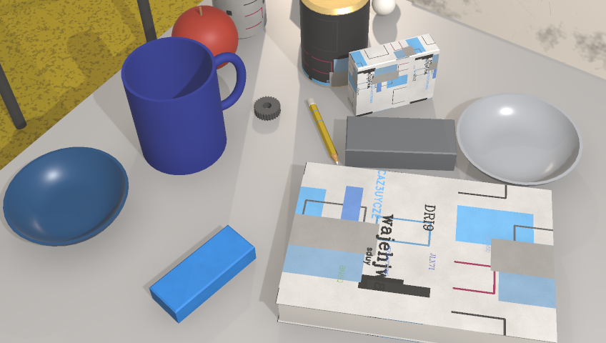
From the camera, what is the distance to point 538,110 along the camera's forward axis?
81.5 centimetres

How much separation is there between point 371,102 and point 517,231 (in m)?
0.21

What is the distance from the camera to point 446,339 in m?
0.66

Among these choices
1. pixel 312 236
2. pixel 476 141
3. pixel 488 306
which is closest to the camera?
pixel 488 306

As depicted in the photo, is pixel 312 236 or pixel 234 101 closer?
pixel 312 236

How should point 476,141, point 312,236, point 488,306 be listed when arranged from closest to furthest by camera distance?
point 488,306 < point 312,236 < point 476,141

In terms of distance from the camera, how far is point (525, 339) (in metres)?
0.64

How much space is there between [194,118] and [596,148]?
41.1 cm

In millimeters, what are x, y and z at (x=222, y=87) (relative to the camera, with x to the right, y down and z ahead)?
(-90, -94, 872)

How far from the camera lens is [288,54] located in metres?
0.90

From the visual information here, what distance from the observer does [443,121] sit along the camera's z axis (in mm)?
794

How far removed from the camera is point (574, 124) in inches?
31.03

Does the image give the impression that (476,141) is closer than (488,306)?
No

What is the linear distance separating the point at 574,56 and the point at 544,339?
0.74 m

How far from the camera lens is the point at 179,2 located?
2.21 metres

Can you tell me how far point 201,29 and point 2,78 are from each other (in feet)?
3.65

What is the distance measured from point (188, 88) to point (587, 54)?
2.353 feet

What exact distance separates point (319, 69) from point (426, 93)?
0.12 m

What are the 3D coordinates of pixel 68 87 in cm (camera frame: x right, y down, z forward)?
(-60.2, -21.5, 199.8)

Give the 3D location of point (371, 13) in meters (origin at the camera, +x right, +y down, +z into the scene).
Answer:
(0.083, -0.192, 0.947)

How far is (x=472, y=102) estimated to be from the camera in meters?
0.85

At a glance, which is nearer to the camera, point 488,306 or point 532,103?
point 488,306

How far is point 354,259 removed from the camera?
2.247 feet
